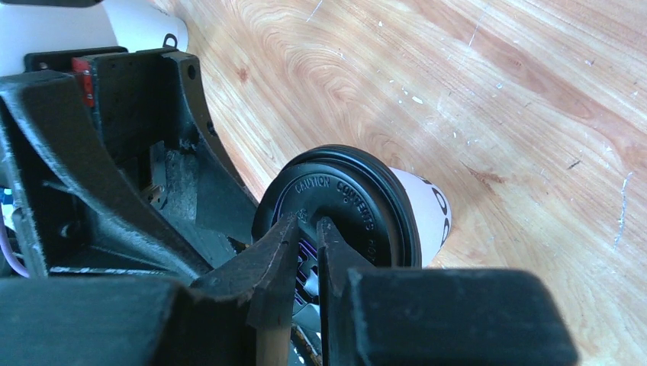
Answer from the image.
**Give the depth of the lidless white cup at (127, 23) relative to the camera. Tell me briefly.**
Approximately 0.346 metres.

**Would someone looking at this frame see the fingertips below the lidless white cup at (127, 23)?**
Yes.

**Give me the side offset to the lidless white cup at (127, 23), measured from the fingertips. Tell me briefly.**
Roughly 0.202 metres left.

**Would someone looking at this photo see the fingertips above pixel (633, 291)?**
Yes.

